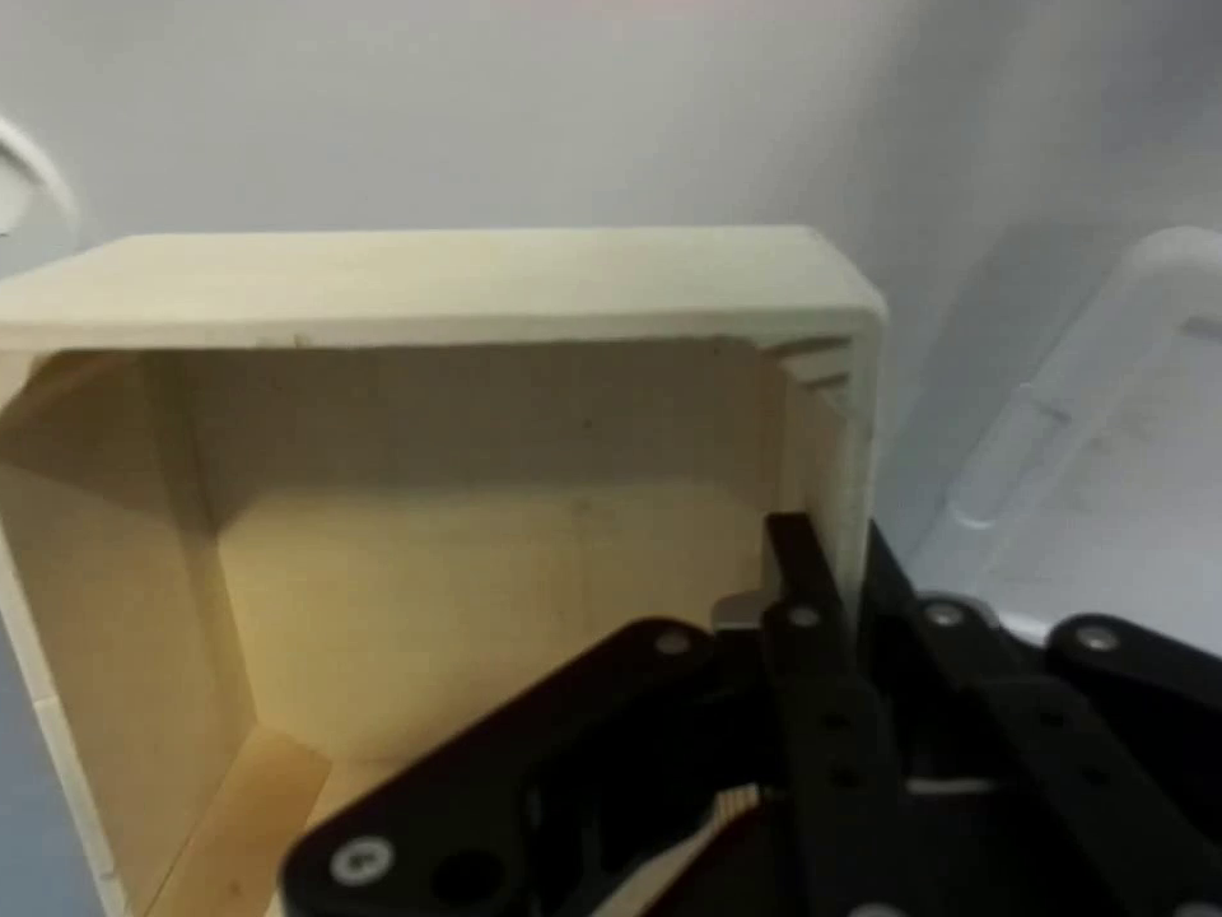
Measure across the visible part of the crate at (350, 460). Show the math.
Real size ≈ 14.2 cm
Edges: (12, 640), (878, 336)
Apparent size = √((878 - 12)² + (640 - 336)²) = 918 px
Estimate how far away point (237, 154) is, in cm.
31.6
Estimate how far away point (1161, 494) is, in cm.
36.0
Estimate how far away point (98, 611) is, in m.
0.17
